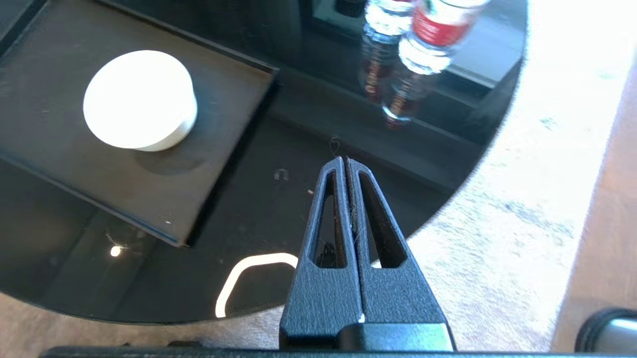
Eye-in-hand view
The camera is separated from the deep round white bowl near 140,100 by 37.5 cm.
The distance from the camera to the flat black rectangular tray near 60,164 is 40.0 cm.
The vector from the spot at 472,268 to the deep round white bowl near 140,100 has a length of 79.3 cm.
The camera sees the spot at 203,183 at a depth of 39.1 cm.
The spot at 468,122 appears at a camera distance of 41.1 cm.
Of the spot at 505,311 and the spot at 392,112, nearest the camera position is the spot at 392,112.
